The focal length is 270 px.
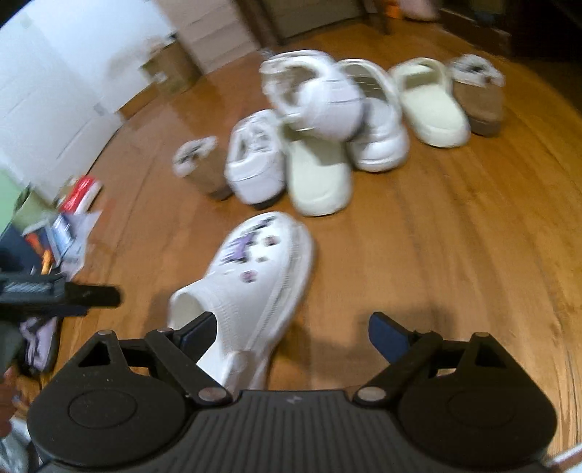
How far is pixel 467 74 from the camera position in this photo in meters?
0.27

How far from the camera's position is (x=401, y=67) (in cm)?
37.6

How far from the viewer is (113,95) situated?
1.33 metres

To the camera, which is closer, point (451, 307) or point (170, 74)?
point (451, 307)

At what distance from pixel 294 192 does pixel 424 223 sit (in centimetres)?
17.7

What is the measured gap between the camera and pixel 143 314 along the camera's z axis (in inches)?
16.07

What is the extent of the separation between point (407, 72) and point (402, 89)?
0.04m

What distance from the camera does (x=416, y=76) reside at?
0.38 meters

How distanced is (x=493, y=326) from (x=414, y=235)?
0.14 metres

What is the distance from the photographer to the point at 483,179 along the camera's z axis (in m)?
0.28

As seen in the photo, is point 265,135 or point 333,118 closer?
point 333,118

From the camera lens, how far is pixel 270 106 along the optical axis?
24.07 inches

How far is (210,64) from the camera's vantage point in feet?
3.64

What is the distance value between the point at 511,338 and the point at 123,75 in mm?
2101

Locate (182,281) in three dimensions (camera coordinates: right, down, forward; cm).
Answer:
(-17.7, 4.9, 40.8)

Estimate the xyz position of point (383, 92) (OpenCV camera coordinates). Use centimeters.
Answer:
(14.9, -25.9, 37.0)

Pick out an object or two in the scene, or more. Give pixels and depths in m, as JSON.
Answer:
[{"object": "brown slipper", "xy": [480, 98], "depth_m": 0.274}, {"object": "cardboard box", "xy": [167, 73], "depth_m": 1.029}]

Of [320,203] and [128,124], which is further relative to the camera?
[128,124]
